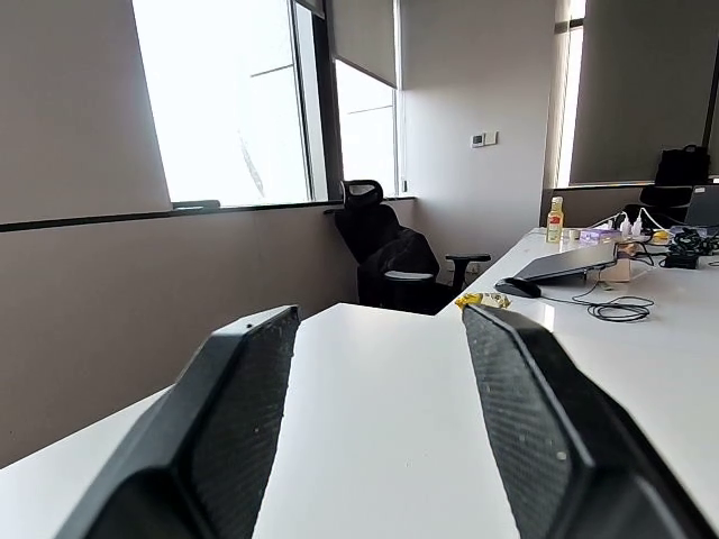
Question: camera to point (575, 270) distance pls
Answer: 810 millimeters

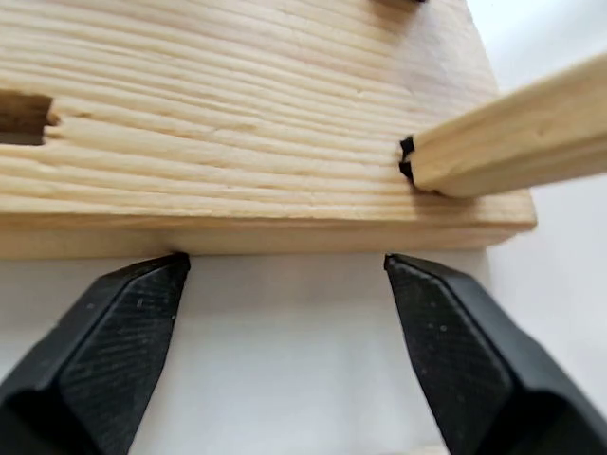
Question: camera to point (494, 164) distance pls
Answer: 74 millimeters

